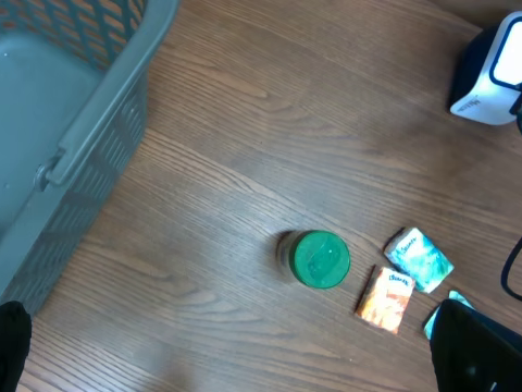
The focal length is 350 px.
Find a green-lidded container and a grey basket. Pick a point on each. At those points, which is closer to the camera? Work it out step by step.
Green-lidded container: pixel (311, 250), depth ≈ 39.5 cm
Grey basket: pixel (9, 83), depth ≈ 47.1 cm
Depths: 39.5 < 47.1
Closer to the camera: green-lidded container
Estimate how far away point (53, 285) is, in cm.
44.5
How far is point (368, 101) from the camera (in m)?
0.512
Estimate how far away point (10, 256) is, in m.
0.214
